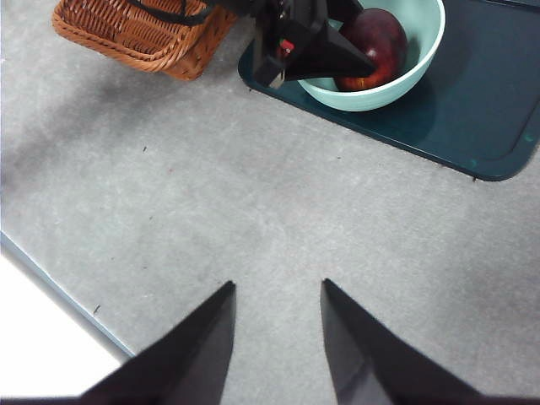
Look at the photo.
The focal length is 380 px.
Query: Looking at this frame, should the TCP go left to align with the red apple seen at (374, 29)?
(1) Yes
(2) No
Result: 2
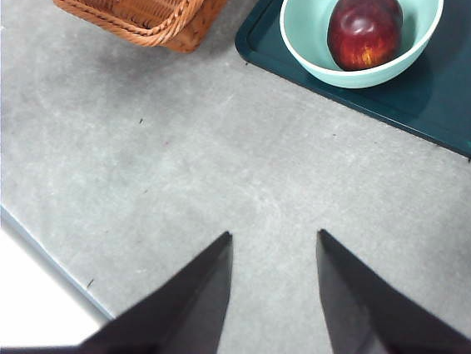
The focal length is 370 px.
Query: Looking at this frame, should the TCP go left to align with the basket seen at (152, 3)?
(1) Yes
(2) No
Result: 1
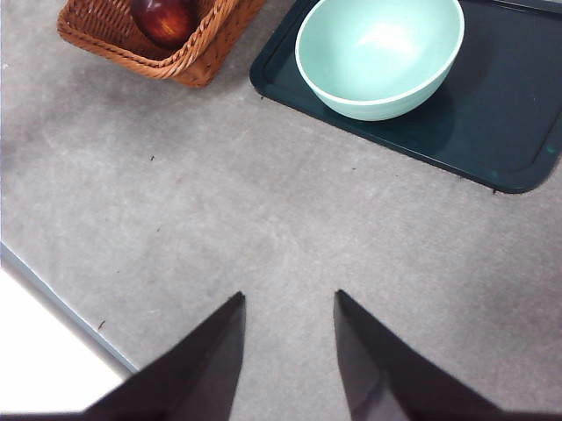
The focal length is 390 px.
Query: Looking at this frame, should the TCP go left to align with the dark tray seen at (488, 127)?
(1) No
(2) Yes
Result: 1
